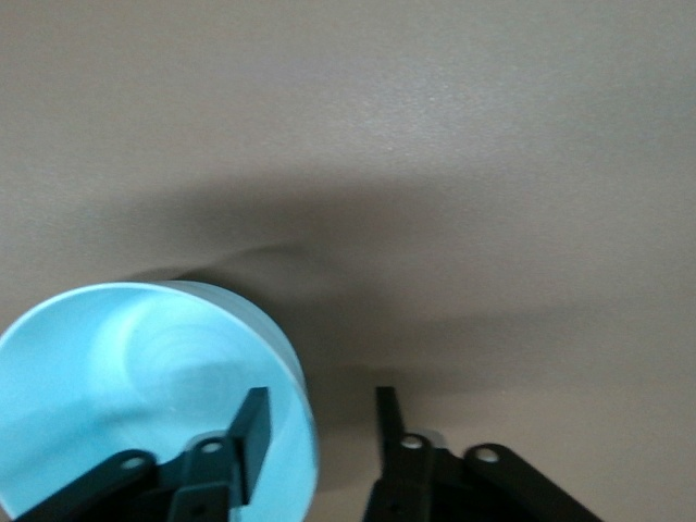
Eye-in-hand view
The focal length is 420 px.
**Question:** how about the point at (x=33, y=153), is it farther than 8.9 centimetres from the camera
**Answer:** Yes.

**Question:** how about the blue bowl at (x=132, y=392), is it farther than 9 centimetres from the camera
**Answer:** Yes.

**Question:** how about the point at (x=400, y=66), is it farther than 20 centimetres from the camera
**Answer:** No.

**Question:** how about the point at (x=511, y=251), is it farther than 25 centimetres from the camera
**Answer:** No.

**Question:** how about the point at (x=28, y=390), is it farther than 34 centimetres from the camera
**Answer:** No.

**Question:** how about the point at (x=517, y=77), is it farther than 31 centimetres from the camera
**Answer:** No.

